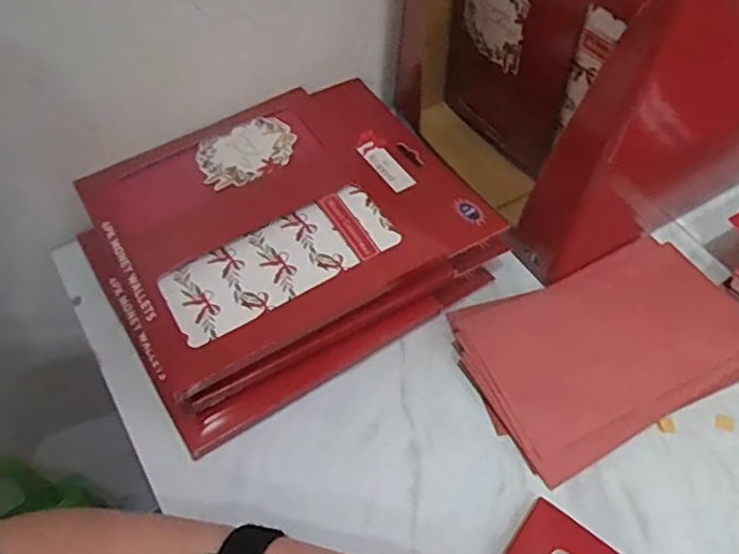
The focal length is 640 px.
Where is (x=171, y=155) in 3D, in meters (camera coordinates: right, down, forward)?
(-0.143, -0.088, 0.459)

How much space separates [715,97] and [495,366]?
10.85 inches

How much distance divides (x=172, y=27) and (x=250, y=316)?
205mm

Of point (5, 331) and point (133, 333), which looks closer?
point (133, 333)

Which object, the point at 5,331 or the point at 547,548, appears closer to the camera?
the point at 547,548

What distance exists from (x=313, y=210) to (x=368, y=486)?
0.18 m

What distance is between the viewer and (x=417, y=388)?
1.354 feet

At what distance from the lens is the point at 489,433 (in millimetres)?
397

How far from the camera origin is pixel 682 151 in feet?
1.70

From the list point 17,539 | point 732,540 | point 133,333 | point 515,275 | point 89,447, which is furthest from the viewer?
point 89,447

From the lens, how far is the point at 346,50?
50.7cm

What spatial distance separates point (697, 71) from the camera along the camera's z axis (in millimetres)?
476

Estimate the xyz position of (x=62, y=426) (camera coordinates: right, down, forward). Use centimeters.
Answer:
(-31.0, 15.1, 64.0)

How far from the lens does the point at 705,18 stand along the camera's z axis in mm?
453

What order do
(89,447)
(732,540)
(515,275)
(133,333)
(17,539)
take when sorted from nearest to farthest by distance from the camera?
(17,539)
(732,540)
(133,333)
(515,275)
(89,447)

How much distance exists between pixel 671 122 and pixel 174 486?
17.33 inches

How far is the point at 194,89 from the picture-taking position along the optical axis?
18.82 inches

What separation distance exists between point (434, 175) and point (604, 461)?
8.75 inches

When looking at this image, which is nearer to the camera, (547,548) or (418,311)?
(547,548)

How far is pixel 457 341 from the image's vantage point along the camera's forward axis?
43.1 centimetres

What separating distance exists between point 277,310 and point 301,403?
65 mm

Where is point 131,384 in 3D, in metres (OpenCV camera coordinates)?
(-0.152, 0.069, 0.406)

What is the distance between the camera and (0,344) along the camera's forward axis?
51.9cm
